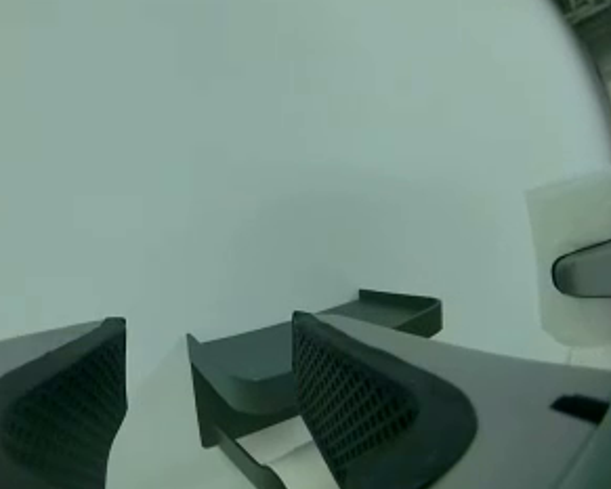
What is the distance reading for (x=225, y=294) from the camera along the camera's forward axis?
0.241 meters

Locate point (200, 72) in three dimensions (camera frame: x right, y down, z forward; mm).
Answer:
(-81, -141, 224)

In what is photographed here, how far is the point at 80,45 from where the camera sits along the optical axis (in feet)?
0.540

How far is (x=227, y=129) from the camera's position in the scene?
0.239 meters

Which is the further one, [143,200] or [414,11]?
[414,11]

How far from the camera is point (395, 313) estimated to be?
0.274 metres

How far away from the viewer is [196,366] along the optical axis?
20.4 centimetres

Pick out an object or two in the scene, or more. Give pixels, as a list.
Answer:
- holder (246, 383)

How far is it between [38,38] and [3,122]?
75mm

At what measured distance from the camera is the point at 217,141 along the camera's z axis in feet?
0.766

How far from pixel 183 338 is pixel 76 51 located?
23.6cm

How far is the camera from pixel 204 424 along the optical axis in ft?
0.772

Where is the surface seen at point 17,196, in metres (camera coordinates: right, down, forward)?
(-0.183, -0.022, 0.149)

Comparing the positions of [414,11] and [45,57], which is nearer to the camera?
[45,57]

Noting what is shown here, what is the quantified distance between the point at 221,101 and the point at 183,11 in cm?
9.6

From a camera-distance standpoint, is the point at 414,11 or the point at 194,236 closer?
the point at 194,236

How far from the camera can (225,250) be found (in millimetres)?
239

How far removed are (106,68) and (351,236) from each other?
0.868 feet
